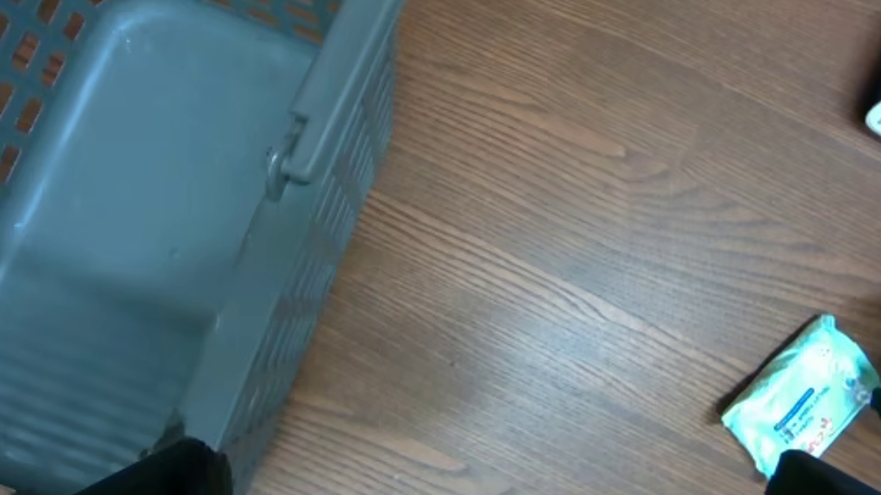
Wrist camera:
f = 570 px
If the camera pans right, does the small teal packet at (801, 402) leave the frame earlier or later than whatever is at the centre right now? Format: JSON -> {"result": "later"}
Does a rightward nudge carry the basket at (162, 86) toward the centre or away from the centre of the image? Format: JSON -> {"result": "toward the centre"}
